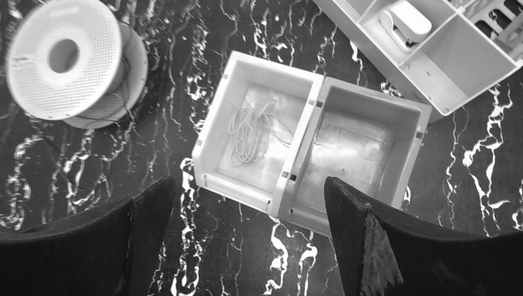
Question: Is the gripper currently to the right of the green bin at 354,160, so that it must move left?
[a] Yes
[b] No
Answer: [b] No

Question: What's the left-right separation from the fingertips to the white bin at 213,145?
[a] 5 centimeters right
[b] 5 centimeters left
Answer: [b] 5 centimeters left

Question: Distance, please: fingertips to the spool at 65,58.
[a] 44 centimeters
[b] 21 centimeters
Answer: [a] 44 centimeters

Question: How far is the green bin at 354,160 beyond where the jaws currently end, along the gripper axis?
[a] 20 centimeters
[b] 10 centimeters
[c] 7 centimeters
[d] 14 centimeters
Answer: [d] 14 centimeters

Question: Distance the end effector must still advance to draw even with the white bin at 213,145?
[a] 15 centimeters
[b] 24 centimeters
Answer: [a] 15 centimeters

